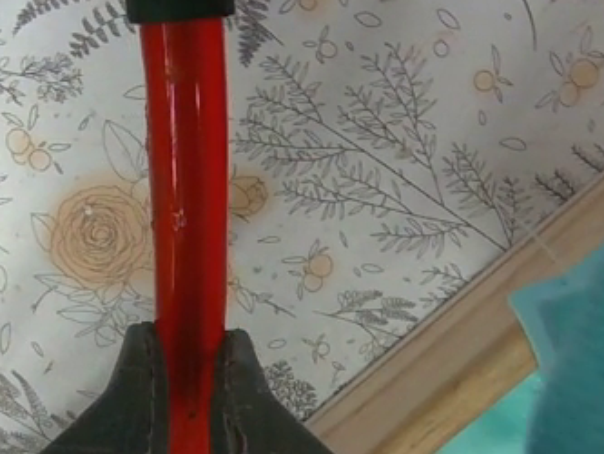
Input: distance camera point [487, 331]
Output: 0.309 meters
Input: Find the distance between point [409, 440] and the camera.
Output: 0.293 meters
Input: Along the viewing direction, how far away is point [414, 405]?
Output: 0.300 meters
